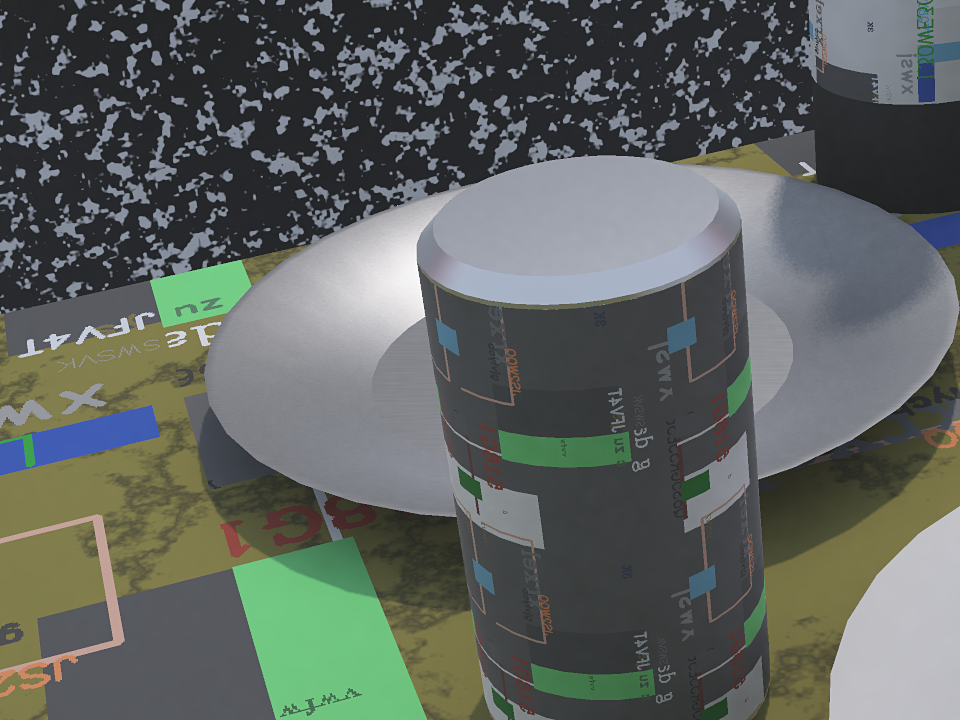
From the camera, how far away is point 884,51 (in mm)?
618

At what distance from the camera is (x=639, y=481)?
1.218 feet

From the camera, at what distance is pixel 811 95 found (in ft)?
3.380

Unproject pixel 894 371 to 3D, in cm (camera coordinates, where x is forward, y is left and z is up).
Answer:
(51.5, -11.4, -0.3)

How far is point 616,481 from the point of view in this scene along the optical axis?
1.215ft

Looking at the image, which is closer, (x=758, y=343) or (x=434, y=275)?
(x=434, y=275)

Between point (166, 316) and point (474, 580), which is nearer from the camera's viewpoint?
point (474, 580)

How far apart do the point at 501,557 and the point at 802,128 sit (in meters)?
0.692

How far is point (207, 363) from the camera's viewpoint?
1.849 ft

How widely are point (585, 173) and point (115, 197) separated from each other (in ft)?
1.944

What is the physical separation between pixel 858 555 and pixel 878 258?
137 mm

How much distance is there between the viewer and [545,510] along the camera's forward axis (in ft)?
1.234

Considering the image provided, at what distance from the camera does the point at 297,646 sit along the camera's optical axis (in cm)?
46.7

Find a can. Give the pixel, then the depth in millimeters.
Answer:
[601, 439], 366 millimeters

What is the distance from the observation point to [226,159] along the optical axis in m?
0.956

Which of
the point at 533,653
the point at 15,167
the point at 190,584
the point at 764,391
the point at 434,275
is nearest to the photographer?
the point at 434,275

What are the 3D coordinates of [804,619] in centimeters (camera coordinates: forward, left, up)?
(45.1, -7.8, -6.2)

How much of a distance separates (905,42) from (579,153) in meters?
0.404
